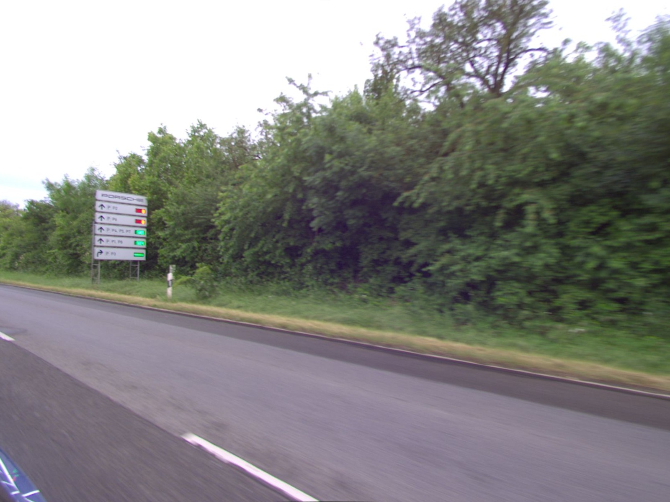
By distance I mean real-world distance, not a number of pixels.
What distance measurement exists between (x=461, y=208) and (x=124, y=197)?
17.5 m

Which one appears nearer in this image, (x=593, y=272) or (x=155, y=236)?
(x=593, y=272)

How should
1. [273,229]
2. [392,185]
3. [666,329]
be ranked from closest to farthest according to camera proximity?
1. [666,329]
2. [392,185]
3. [273,229]

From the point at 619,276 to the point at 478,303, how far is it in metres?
3.11

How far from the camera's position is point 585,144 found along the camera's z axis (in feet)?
30.5

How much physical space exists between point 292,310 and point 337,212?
11.6 feet

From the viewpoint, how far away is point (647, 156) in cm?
836

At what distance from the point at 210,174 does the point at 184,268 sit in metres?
6.12

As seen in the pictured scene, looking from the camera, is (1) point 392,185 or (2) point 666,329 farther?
(1) point 392,185

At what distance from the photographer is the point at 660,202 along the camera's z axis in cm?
885

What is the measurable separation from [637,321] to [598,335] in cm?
84

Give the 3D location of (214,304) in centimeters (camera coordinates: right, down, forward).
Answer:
(-416, 180, 1429)

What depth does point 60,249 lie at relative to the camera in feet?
93.3

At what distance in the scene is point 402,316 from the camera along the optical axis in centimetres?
1010

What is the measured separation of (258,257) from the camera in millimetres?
16395

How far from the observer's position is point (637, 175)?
29.3 feet

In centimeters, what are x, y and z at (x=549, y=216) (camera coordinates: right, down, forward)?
(427, -68, 840)

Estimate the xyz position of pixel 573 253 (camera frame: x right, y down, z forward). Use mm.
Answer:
(5264, 48, 9345)

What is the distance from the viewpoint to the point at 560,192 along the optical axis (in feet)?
29.2

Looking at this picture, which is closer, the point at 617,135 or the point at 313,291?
the point at 617,135

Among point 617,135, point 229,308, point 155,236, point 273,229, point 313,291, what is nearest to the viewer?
point 617,135

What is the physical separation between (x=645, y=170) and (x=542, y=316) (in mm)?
3667

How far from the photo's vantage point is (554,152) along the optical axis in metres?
9.37
